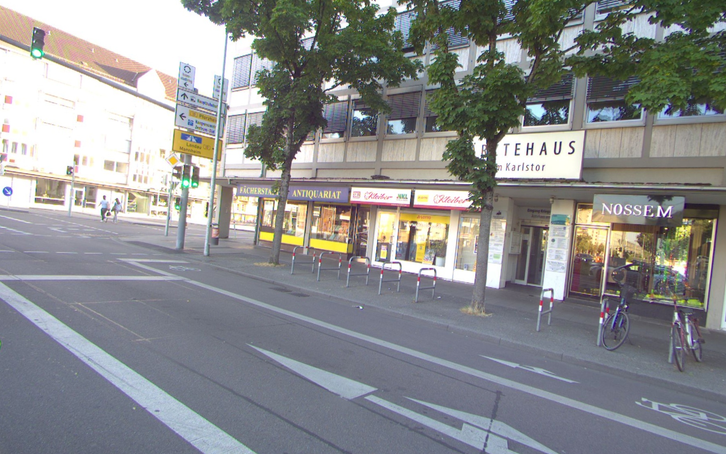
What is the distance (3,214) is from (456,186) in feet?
81.1

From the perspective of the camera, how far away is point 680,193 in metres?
8.80

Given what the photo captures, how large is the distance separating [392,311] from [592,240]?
35.8 ft

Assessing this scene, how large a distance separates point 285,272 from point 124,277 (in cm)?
451

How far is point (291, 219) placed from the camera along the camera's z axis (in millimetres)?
20285

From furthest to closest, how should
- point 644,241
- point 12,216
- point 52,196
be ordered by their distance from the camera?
point 52,196 > point 12,216 > point 644,241

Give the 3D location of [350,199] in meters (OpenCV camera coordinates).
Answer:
(-0.51, -1.11, 17.01)

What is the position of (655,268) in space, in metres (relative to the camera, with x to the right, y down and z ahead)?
(8.42, 1.16, 11.21)

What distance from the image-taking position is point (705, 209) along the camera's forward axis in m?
9.76

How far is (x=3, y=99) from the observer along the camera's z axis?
4472cm

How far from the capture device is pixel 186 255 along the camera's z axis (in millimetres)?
14373

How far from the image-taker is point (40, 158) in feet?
156

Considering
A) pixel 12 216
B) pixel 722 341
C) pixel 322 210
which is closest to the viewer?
pixel 722 341

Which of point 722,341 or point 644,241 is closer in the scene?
point 722,341

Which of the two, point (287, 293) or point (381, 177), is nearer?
point (287, 293)

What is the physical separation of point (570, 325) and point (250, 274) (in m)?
8.21

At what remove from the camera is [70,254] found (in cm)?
1102

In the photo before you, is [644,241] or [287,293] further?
[644,241]

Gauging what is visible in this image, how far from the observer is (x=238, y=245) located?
64.9 feet

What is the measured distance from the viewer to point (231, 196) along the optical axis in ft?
75.9

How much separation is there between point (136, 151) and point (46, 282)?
56.2m

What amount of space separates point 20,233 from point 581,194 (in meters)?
19.0

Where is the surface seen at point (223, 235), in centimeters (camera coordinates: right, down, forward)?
(-787, 46, 2291)
